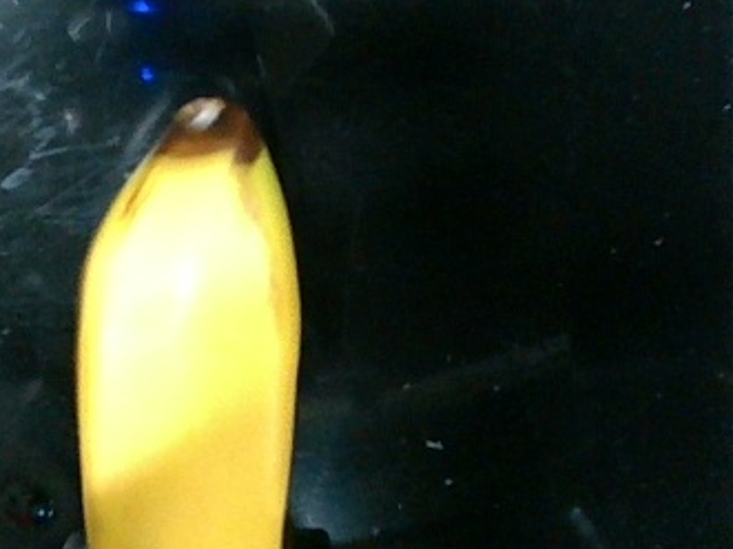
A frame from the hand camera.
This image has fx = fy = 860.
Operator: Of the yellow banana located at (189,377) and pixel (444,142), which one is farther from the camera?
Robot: I think pixel (444,142).
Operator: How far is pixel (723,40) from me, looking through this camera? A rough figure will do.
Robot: About 161 millimeters from the camera.
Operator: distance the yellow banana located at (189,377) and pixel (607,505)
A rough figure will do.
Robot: About 110 millimeters.
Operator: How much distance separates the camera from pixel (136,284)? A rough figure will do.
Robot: Roughly 122 millimeters from the viewpoint.
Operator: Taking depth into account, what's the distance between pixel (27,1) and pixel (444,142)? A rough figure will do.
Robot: About 76 millimeters apart.
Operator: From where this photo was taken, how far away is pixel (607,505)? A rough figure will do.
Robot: About 195 millimeters from the camera.
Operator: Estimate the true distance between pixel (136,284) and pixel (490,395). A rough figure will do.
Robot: Somewhere around 85 millimeters.
